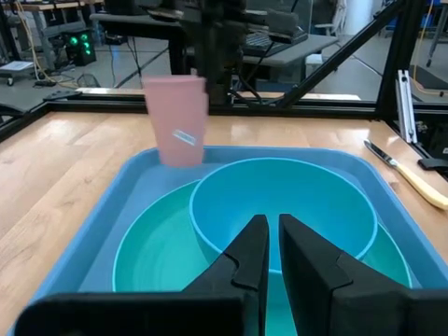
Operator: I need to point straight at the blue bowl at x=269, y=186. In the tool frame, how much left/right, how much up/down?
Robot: Shift 15 millimetres right and 53 millimetres down.
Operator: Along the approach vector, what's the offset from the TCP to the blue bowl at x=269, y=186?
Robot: Around 162 millimetres to go.
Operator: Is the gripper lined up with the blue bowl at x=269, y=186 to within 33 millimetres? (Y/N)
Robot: N
